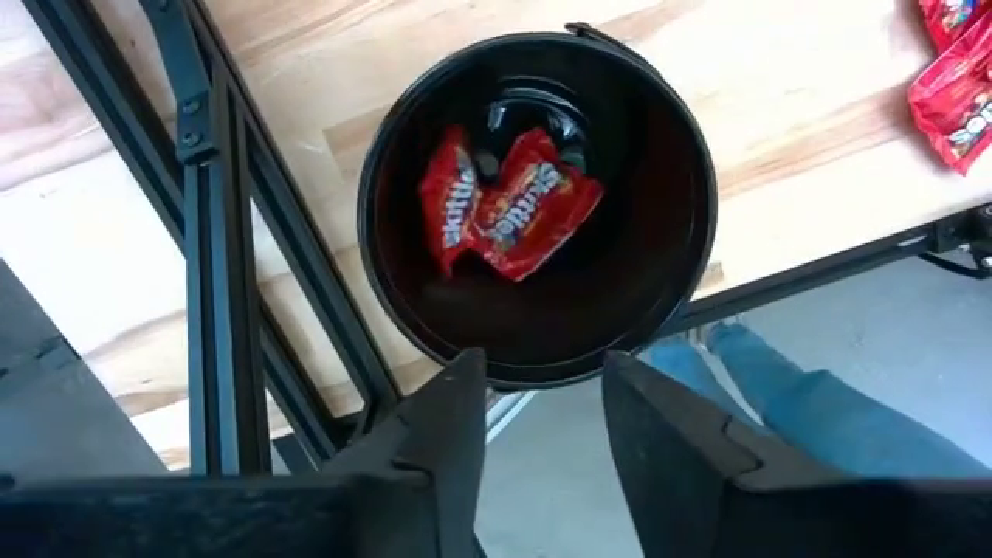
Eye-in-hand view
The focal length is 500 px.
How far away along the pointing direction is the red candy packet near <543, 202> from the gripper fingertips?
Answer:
18.7 cm forward.
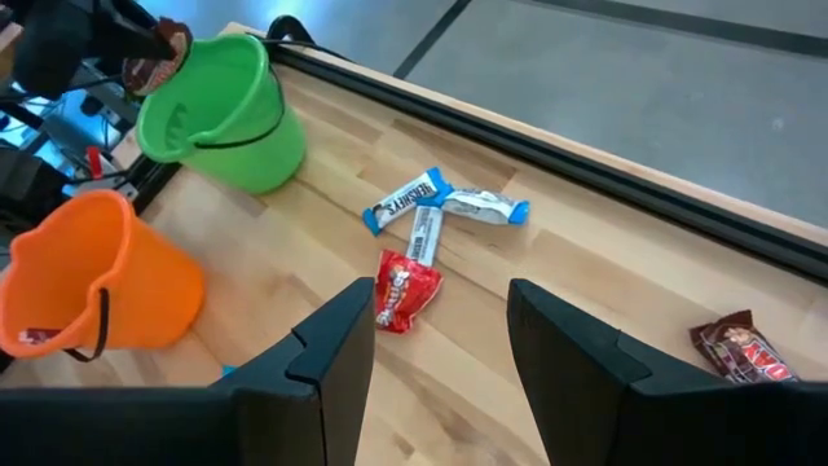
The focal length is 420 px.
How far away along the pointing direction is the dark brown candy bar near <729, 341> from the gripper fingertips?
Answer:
14.3 cm forward.
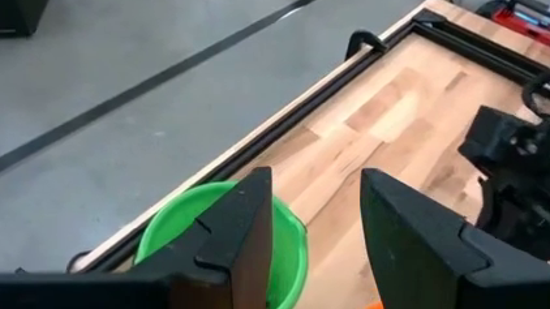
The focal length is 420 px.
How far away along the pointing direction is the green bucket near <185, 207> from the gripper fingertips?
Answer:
30.3 cm forward.
